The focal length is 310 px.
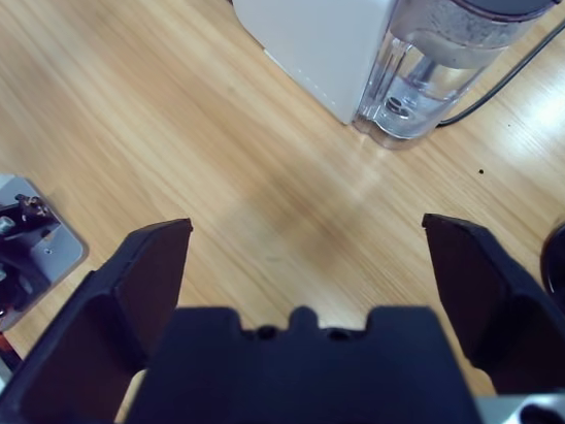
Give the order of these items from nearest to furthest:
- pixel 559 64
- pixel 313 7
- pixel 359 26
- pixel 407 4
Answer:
pixel 407 4, pixel 359 26, pixel 313 7, pixel 559 64

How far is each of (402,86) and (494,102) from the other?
0.163m

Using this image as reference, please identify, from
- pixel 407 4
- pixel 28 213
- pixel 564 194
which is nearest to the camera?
pixel 407 4

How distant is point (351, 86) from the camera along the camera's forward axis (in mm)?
266

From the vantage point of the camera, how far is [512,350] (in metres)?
0.070

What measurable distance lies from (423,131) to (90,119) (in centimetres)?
33.1

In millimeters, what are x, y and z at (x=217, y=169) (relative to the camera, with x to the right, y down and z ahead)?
(-65, -42, 316)

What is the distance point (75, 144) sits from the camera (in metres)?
0.326

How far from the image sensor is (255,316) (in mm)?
281

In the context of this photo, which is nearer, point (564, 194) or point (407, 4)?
point (407, 4)

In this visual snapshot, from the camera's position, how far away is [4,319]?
27.4 cm

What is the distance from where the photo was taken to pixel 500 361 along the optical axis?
0.241 feet

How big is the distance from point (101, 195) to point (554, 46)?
52.0cm

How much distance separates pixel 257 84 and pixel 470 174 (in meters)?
0.242

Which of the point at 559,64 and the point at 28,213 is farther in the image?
the point at 559,64

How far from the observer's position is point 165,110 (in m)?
0.333

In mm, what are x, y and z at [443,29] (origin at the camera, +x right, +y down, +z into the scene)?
(91, -103, 174)

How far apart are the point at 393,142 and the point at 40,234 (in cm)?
34.5

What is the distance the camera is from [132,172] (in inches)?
12.49

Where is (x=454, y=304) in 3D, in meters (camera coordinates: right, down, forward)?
(0.054, 0.029, 0.091)

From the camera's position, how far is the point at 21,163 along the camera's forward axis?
0.323 meters

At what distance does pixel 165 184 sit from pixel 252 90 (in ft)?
0.436

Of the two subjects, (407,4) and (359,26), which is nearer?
(407,4)
